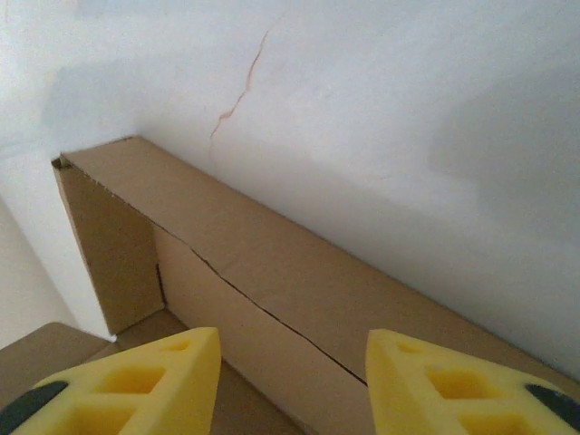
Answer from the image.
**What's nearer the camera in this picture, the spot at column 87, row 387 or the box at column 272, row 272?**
The spot at column 87, row 387

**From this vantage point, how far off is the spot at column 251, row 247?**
About 15.1 cm

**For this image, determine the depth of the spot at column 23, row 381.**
About 24.3 cm

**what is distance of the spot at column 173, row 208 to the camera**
About 16.6 cm

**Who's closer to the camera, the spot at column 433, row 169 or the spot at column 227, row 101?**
The spot at column 433, row 169

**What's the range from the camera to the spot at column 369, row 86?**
About 11.5 cm

